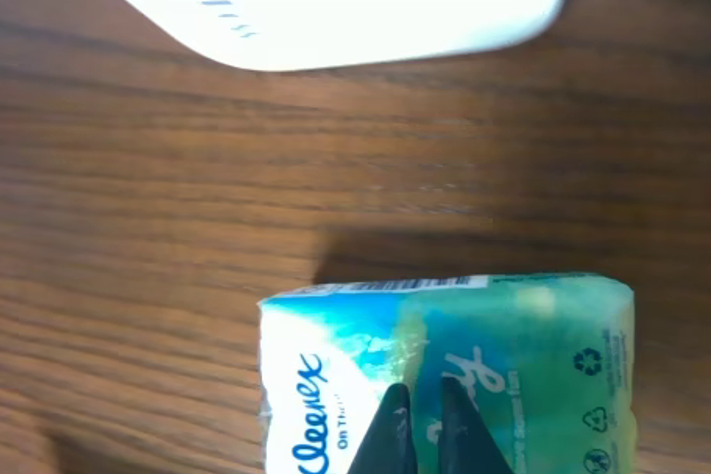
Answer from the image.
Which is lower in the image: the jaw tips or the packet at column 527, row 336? the jaw tips
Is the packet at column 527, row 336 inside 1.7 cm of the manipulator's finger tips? no
